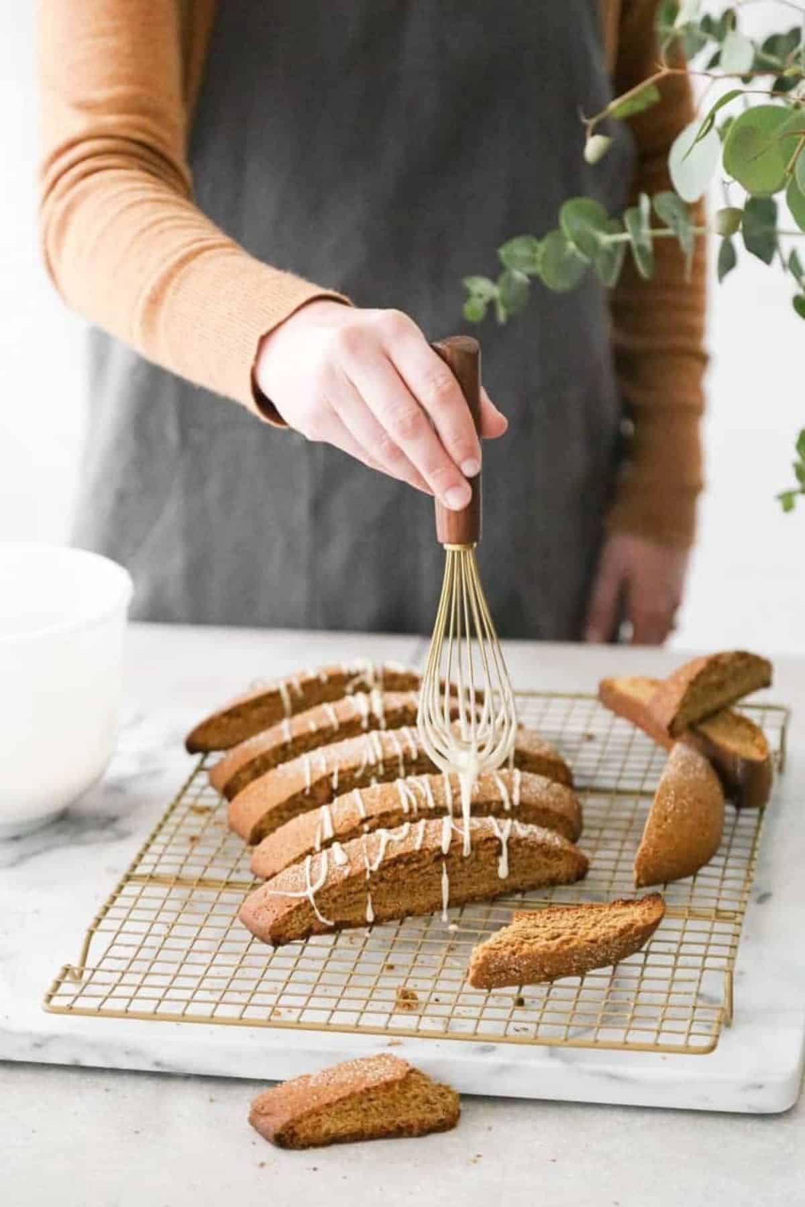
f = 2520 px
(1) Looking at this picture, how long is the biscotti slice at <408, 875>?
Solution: 14.8 centimetres.
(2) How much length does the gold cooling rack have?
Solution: 29.7 centimetres.
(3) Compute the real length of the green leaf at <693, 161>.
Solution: 3.2 centimetres.
